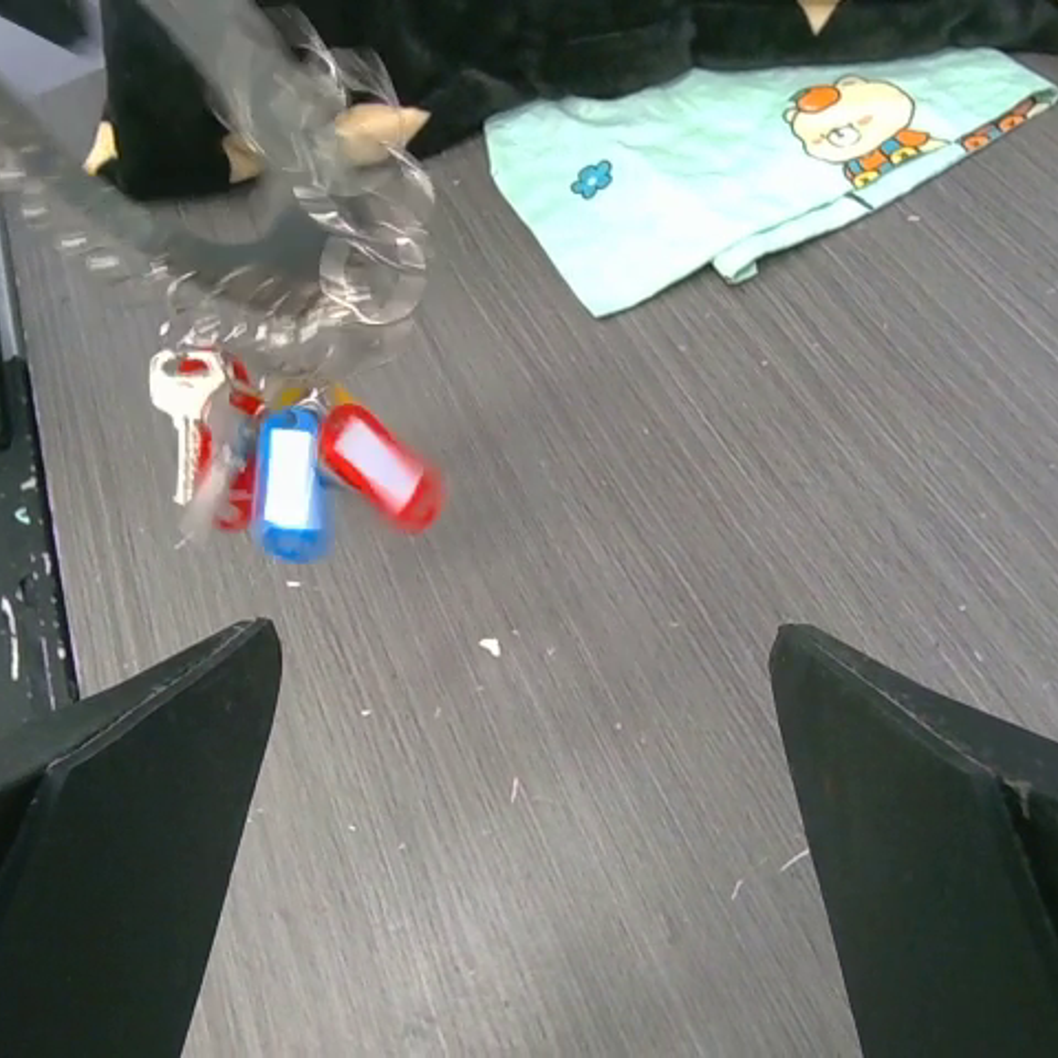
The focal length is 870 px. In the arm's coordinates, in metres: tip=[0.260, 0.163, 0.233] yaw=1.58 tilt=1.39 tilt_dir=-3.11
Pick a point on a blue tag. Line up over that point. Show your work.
Blue tag: at (294, 497)
Where the gripper would land: (601, 861)
Error right in the picture ~ -0.075 m
Error up in the picture ~ 0.074 m
Picture right, in the arm's axes = (cos(yaw), sin(yaw)) = (cos(1.58), sin(1.58)) = (-0.009, 1.000)
Picture up, in the arm's axes = (-sin(yaw), cos(yaw)) = (-1.000, -0.009)
Move = error right * picture right + error up * picture up = -0.075 * (-0.009, 1.000) + 0.074 * (-1.000, -0.009) = (-0.073, -0.076) m
New position = tip + move = (0.260, 0.163) + (-0.073, -0.076) = (0.187, 0.087) m
Length of the move = sqrt((-0.073)**2 + (-0.076)**2) = 0.105 m
Lined up already (within 0.02 m)? 0.105 >= 0.02, so no
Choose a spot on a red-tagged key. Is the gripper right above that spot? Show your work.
Red-tagged key: at (362, 452)
Where the gripper would land: (601, 861)
Error right in the picture ~ -0.056 m
Error up in the picture ~ 0.087 m
Picture right, in the arm's axes = (cos(yaw), sin(yaw)) = (cos(1.58), sin(1.58)) = (-0.009, 1.000)
Picture up, in the arm's axes = (-sin(yaw), cos(yaw)) = (-1.000, -0.009)
Move = error right * picture right + error up * picture up = -0.056 * (-0.009, 1.000) + 0.087 * (-1.000, -0.009) = (-0.086, -0.057) m
New position = tip + move = (0.260, 0.163) + (-0.086, -0.057) = (0.174, 0.106) m
Length of the move = sqrt((-0.086)**2 + (-0.057)**2) = 0.103 m
Lined up (within 0.02 m)? 0.103 >= 0.02, so no
